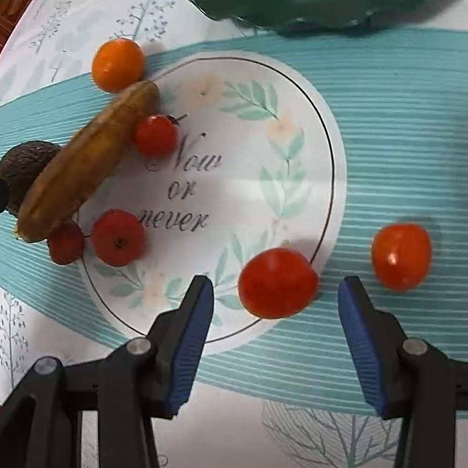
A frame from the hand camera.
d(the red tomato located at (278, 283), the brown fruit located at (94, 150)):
132 millimeters
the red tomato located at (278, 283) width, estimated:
36 millimeters
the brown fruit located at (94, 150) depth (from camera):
172 millimeters
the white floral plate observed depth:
184 millimeters
